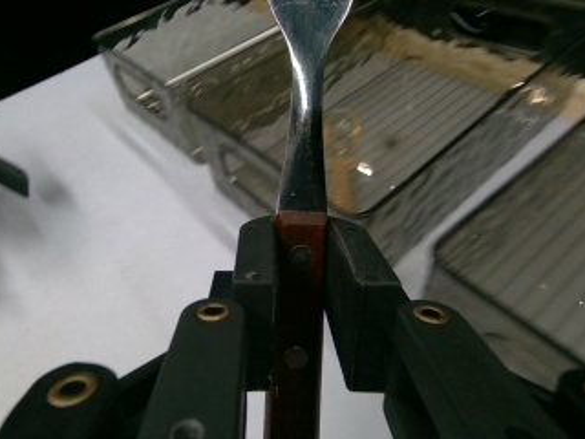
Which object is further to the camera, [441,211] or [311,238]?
[441,211]

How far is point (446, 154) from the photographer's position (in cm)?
21.3

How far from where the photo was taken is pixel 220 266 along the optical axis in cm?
26.7

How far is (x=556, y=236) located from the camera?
257 millimetres

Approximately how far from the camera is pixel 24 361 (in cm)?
23.5

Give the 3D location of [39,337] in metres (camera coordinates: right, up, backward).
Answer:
(-0.165, -0.077, -0.245)

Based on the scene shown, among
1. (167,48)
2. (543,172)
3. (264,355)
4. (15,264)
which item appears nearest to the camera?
(264,355)

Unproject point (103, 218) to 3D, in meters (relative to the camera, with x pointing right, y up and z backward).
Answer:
(-0.153, 0.001, -0.309)

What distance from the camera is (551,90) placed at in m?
0.281

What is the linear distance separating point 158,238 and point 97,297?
5.8 centimetres

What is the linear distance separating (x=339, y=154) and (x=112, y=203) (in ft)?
0.627

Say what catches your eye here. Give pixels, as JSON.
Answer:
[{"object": "steel shaft", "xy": [306, 138]}]

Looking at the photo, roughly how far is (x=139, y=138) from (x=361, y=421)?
31.0cm

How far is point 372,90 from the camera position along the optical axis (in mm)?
383

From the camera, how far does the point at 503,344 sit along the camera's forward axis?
0.161 metres

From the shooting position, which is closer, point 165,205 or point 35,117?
point 165,205

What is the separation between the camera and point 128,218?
1.004 feet

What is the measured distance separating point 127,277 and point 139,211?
63 millimetres
